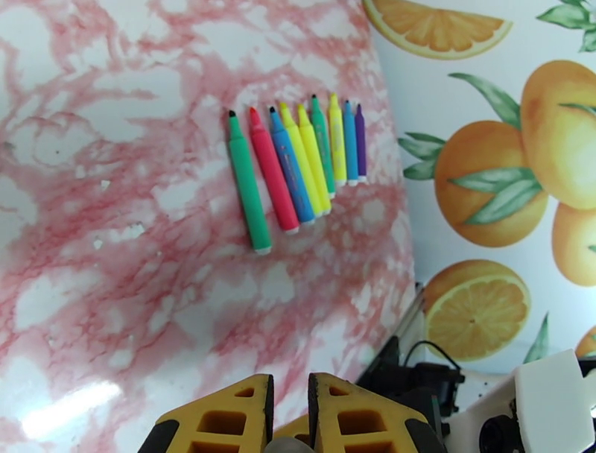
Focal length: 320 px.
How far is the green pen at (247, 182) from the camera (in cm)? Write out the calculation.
Real size ≈ 12.3 cm
Endpoints: (230, 111), (264, 254)
Size in the image = √((264 − 230)² + (254 − 111)²) = 147 px
Distance = focal length × real size ÷ size in the image = 320 × 12.3 ÷ 147 = 26.8 cm
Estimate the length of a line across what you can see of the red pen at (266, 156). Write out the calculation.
Real size ≈ 12.4 cm
Endpoints: (250, 107), (292, 233)
Size in the image = √((292 − 250)² + (233 − 107)²) = 133 px
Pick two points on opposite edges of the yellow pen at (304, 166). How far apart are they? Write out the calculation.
Real size ≈ 12.3 cm
Endpoints: (283, 103), (321, 215)
Size in the image = √((321 − 283)² + (215 − 103)²) = 118 px
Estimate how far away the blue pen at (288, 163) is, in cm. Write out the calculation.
Real size ≈ 12.0 cm
Endpoints: (271, 107), (308, 223)
Size in the image = √((308 − 271)² + (223 − 107)²) = 122 px
Distance = focal length × real size ÷ size in the image = 320 × 12.0 ÷ 122 = 31.5 cm
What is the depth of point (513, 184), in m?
0.512
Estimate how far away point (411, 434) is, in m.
0.054
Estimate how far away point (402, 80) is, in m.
0.597
